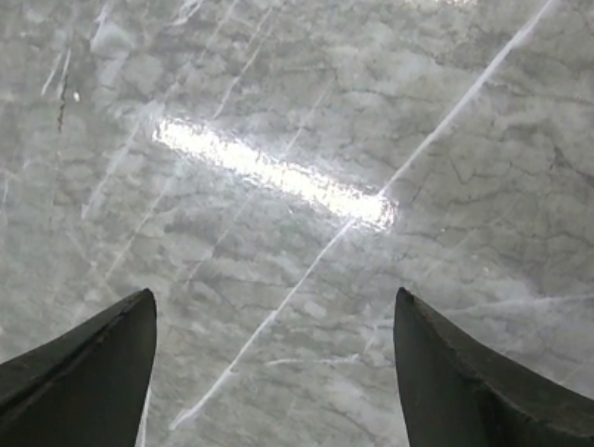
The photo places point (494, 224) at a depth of 20.9 centimetres.
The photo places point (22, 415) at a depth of 7.7 centimetres.
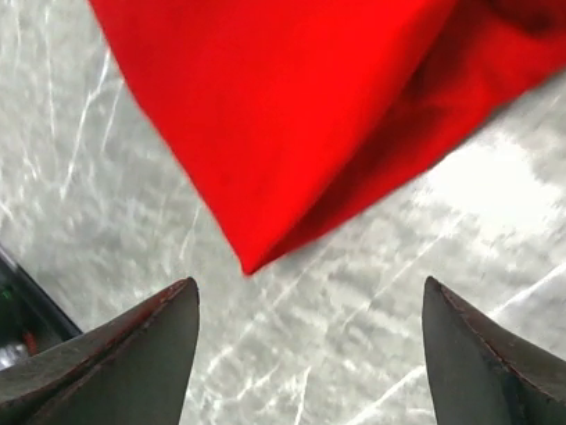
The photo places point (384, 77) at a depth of 21.1 centimetres.
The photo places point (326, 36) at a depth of 23.0 centimetres.
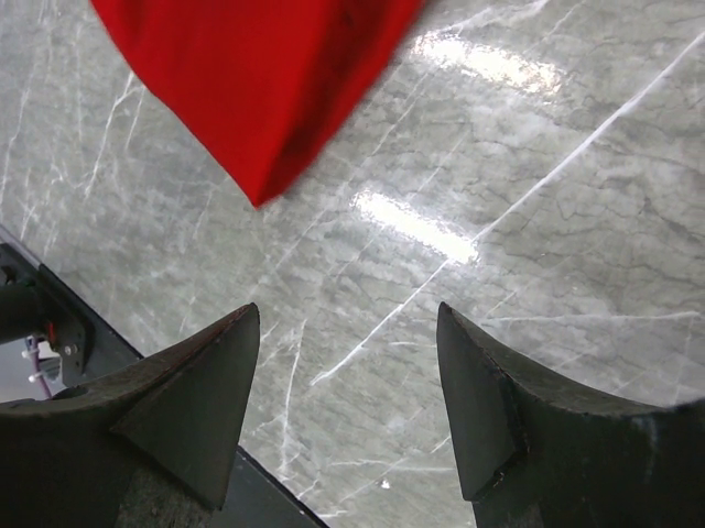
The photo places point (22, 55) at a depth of 42.2 centimetres.
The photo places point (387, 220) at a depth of 24.7 centimetres.
